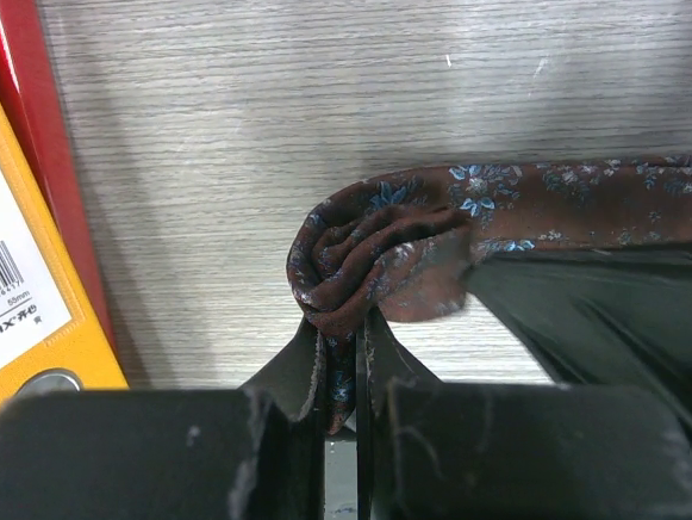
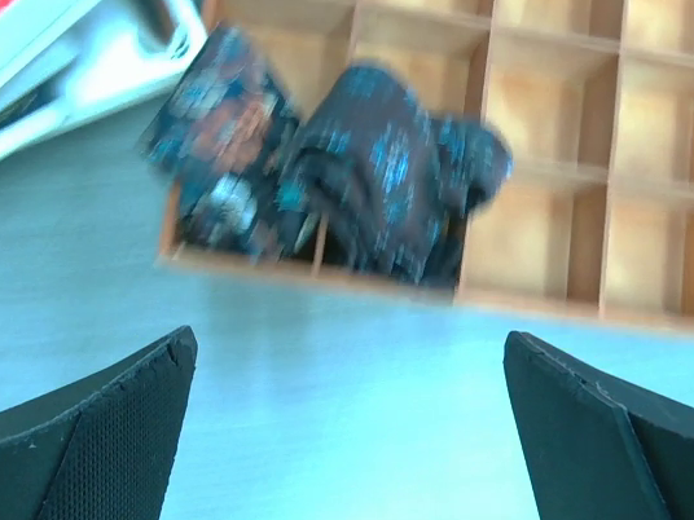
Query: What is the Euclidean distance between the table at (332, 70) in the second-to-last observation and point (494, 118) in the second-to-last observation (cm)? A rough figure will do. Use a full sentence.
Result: The vector from the table at (332, 70) in the second-to-last observation to point (494, 118) in the second-to-last observation has a length of 7cm.
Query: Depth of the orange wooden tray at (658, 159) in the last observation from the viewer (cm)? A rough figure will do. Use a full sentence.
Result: The camera sees the orange wooden tray at (658, 159) in the last observation at a depth of 35cm.
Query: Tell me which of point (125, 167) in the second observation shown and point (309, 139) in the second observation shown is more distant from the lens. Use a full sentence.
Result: Between point (125, 167) in the second observation shown and point (309, 139) in the second observation shown, the one lying at greater depth is point (125, 167) in the second observation shown.
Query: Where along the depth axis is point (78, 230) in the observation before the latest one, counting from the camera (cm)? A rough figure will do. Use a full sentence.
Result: Measured from the camera, point (78, 230) in the observation before the latest one is 21cm away.
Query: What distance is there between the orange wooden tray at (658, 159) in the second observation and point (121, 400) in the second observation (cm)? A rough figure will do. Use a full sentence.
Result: Between the orange wooden tray at (658, 159) in the second observation and point (121, 400) in the second observation, the distance is 38cm.
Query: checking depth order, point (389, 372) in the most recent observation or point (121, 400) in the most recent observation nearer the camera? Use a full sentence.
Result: Comparing point (389, 372) in the most recent observation and point (121, 400) in the most recent observation, the smaller distance from the camera belongs to point (121, 400) in the most recent observation.
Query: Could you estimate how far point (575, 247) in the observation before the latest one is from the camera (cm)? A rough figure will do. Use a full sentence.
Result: Point (575, 247) in the observation before the latest one sits 18cm from the camera.
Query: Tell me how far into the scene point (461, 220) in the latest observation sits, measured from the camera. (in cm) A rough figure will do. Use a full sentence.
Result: The estimated depth of point (461, 220) in the latest observation from the camera is 30cm.
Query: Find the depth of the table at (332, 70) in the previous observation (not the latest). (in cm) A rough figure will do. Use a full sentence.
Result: Along the camera's viewing axis, the table at (332, 70) in the previous observation (not the latest) is 18cm out.
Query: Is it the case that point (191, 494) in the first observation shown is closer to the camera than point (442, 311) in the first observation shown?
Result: Yep.
